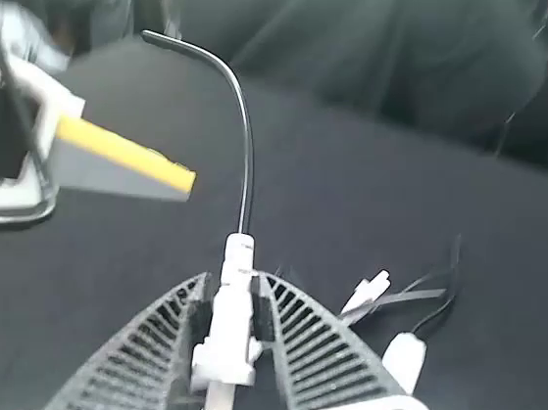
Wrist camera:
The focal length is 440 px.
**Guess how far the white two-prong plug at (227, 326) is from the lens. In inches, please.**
4.5 in

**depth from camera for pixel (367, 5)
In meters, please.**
0.515 m

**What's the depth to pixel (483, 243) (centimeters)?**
37.0 cm

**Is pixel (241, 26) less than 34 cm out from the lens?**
no

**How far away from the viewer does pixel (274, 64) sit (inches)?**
23.6 in

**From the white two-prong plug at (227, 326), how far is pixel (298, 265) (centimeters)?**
24.2 cm

